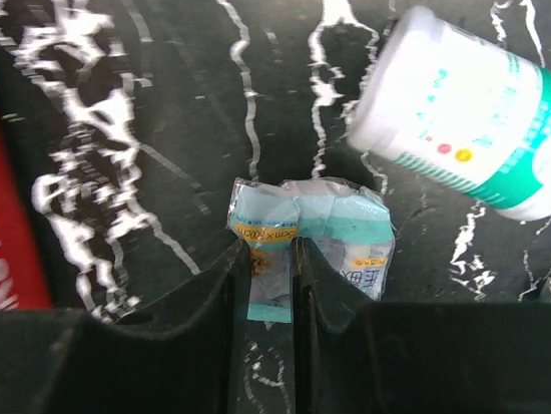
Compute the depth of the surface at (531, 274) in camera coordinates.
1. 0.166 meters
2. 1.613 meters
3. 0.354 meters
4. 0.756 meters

1

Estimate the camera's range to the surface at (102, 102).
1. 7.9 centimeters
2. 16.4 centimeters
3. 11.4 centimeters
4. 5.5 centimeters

2

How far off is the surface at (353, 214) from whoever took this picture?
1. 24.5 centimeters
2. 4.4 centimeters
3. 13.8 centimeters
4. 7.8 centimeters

3

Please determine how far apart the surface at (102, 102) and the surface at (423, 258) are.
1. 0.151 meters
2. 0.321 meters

1

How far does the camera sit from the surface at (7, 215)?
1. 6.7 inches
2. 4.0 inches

1

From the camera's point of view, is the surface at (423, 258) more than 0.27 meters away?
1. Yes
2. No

2

